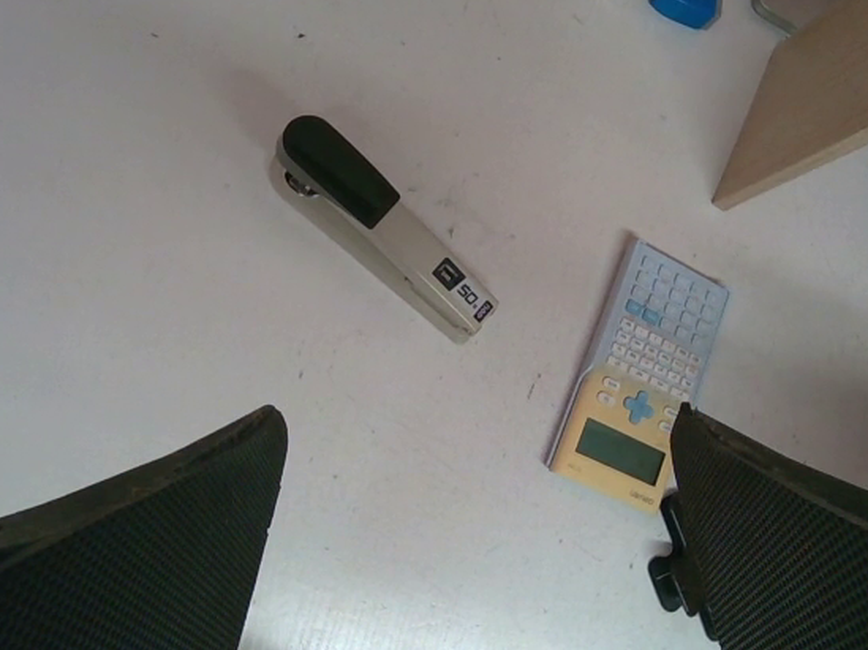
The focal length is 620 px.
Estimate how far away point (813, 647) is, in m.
0.087
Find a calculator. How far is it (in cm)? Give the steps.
Position in the image: (647, 361)
Edges: (600, 490), (684, 265)
Apparent size = √((684 - 600)² + (490 - 265)²) = 240 px
True size ≈ 15.8 cm
Distance from the camera = focal length × true size / apparent size = 620 × 15.8 / 240 = 40.8 cm
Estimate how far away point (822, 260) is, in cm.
46.7
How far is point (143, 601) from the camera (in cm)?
8.6
